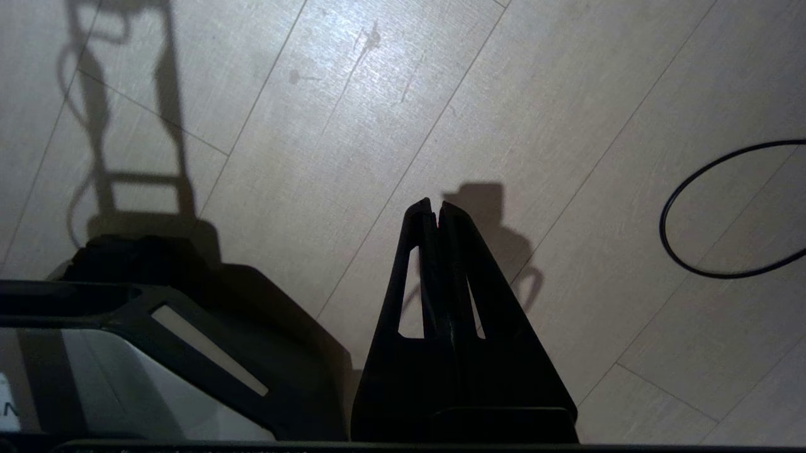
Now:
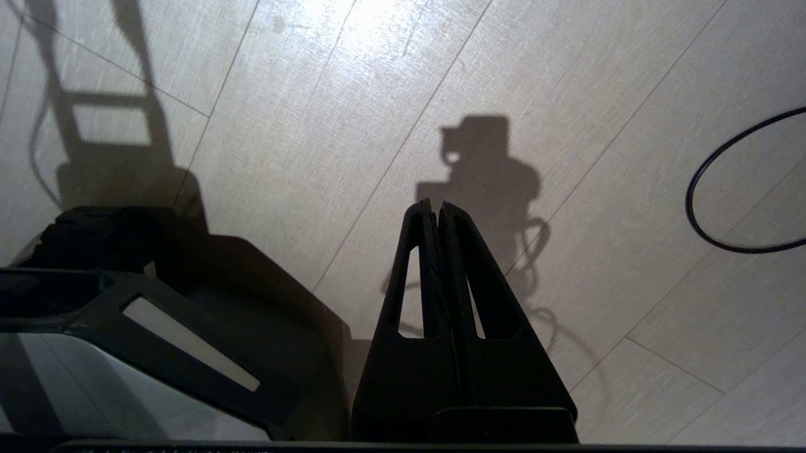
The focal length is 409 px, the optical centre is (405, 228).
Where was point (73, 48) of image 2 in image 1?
[115, 97]
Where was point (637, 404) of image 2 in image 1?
[633, 434]
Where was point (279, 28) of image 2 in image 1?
[294, 80]
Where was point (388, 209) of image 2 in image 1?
[388, 239]
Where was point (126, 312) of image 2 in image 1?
[153, 315]
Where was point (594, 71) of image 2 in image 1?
[567, 115]
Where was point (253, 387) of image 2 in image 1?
[262, 393]
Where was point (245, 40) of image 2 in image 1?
[265, 90]
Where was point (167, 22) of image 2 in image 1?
[198, 75]
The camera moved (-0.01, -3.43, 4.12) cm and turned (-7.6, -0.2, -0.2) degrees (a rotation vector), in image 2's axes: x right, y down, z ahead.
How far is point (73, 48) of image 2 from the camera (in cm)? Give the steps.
In image 1: (115, 97)
Lens distortion: small
Corrected for the turn = (115, 97) rotated by (7.6, 0.2, 0.2) degrees = (102, 33)
Disparity in x = 102 − 73 = 29 px
Pixels from centre = 102 − 405 = -303 px
Depth = (focal length × move right − pixels from centre × move ahead) ÷ disparity = (409 × (-0.01) − (-303) × 4.12) ÷ 29 = (-4.09 − (-1248.36)) ÷ 29 = 1244.27 ÷ 29 = 42.9 cm
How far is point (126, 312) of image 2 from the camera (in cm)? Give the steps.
In image 1: (153, 315)
Lens distortion: small
Corrected for the turn = (153, 315) rotated by (7.6, 0.2, 0.2) degrees = (159, 259)
Disparity in y = 259 − 312 = -53 px
Pixels from centre = 259 − 228 = 31 px
Depth = (focal length × move down − pixels from centre × move ahead) ÷ disparity = (409 × (-3.43) − 31 × 4.12) ÷ (-53) = (-1402.87 − 127.72) ÷ (-53) = -1530.59 ÷ (-53) = 28.9 cm
